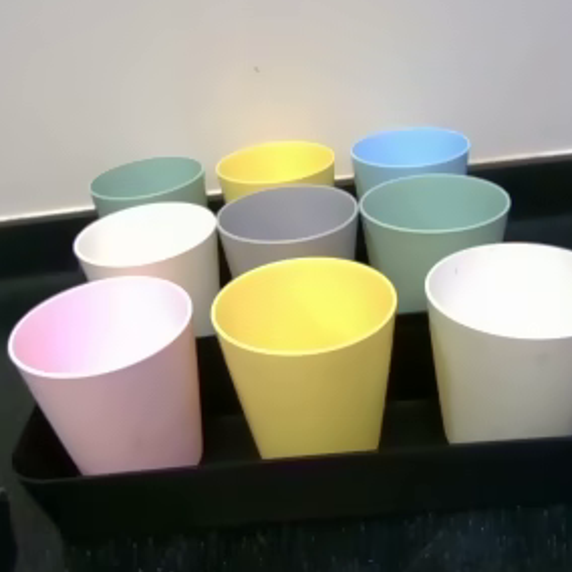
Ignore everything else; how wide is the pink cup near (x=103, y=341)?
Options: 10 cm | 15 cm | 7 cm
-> 7 cm
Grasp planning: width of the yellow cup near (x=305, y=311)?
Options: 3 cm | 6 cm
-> 6 cm
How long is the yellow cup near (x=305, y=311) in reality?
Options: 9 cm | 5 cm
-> 9 cm
